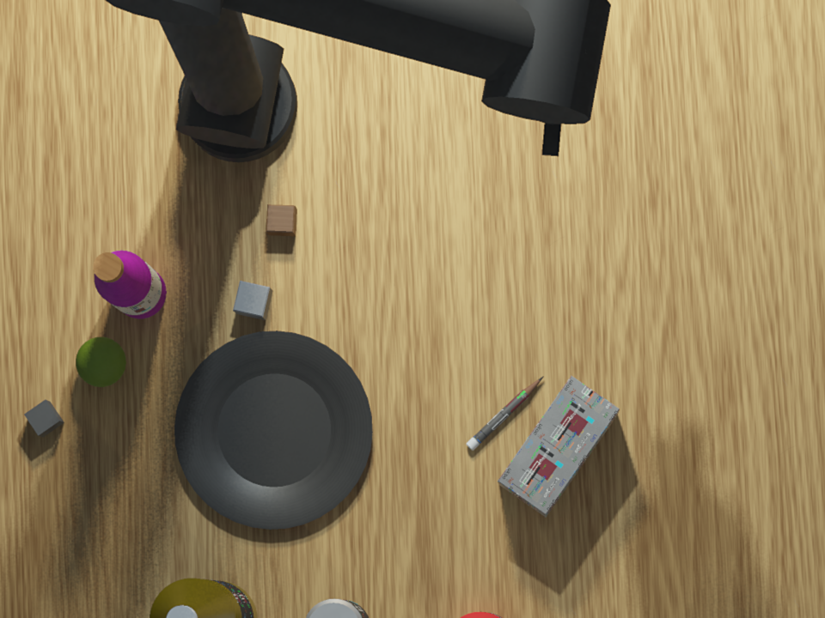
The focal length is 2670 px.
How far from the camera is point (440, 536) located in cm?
299.2

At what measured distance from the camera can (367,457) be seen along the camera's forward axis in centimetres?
299.2

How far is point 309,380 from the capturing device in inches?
118.66

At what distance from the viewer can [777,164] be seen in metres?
3.021

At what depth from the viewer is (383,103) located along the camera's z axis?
305.2cm

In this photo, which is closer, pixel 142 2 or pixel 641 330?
pixel 142 2

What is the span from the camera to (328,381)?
3.008 metres

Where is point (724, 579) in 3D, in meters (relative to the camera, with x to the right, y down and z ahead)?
(0.347, 0.302, 2.971)

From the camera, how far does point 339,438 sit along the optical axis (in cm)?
300.2

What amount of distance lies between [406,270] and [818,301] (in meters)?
0.466

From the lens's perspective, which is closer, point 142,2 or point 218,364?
point 142,2

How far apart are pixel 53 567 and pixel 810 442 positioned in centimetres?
86.3

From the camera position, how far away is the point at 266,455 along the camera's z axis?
300.8 centimetres

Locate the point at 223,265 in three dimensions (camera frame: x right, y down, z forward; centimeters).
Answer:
(-21.6, -4.9, 304.0)

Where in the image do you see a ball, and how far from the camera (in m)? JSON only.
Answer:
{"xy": [100, 361], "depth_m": 2.977}

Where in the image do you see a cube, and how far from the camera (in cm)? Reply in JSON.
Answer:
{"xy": [253, 300], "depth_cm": 299.8}

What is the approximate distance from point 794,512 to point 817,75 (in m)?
0.498

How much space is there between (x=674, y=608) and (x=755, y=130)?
55.0cm

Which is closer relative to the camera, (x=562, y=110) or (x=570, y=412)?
(x=562, y=110)
